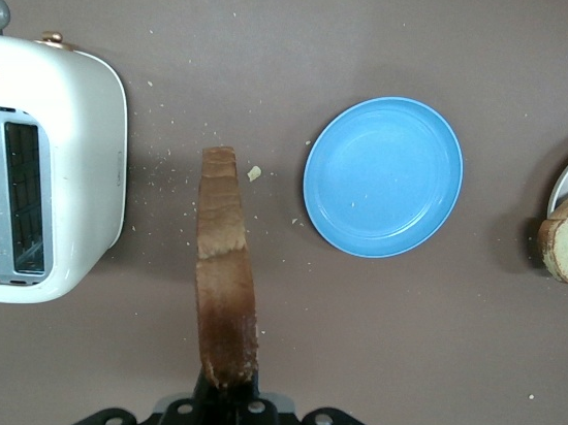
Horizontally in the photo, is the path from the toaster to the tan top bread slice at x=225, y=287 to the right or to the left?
Right
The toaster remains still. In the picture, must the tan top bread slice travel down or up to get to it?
Up
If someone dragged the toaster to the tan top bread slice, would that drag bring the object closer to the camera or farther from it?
Closer
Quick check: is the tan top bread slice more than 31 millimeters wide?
Nope
